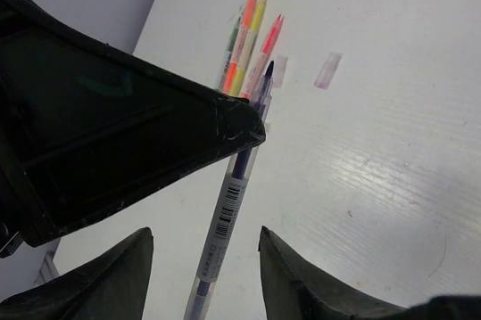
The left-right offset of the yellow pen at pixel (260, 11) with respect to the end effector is 0.05 meters to the right.
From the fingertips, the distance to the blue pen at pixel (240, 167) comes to 0.04 meters.
